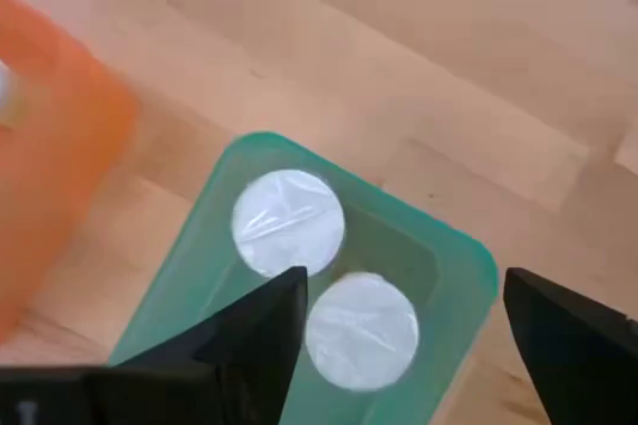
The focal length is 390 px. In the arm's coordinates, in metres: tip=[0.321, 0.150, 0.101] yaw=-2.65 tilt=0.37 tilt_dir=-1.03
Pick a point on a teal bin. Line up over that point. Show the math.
Teal bin: pixel (402, 245)
Spot straight below the gripper: (397, 247)
Offset right in the picture: about 0.002 m
Offset up in the picture: about 0.001 m
Picture right, in the arm's axes = (cos(yaw), sin(yaw)) = (cos(-2.65), sin(-2.65)) = (-0.882, -0.472)
Picture up, in the arm's axes = (-sin(yaw), cos(yaw)) = (0.472, -0.882)
Move = offset right * picture right + offset up * picture up = 0.002 * (-0.882, -0.472) + 0.001 * (0.472, -0.882) = (-0.001, -0.002) m
Target = tip + move = (0.321, 0.150) + (-0.001, -0.002) = (0.320, 0.148) m
Distance to move = sqrt((-0.001)^2 + (-0.002)^2) = 0.002 m
Lined up before the move (within 0.02 m)? 0.002 < 0.02, so yes
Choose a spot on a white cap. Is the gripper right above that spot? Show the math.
White cap: pixel (361, 330)
Spot straight below the gripper: (397, 247)
Offset right in the picture: about -0.017 m
Offset up in the picture: about -0.028 m
Picture right, in the arm's axes = (cos(yaw), sin(yaw)) = (cos(-2.65), sin(-2.65)) = (-0.882, -0.472)
Picture up, in the arm's axes = (-sin(yaw), cos(yaw)) = (0.472, -0.882)
Move = offset right * picture right + offset up * picture up = -0.017 * (-0.882, -0.472) + (-0.028) * (0.472, -0.882) = (0.002, 0.033) m
Target = tip + move = (0.321, 0.150) + (0.002, 0.033) = (0.323, 0.183) m
Distance to move = sqrt(0.002^2 + 0.033^2) = 0.033 m
Lined up (within 0.02 m)? 0.033 >= 0.02, so no
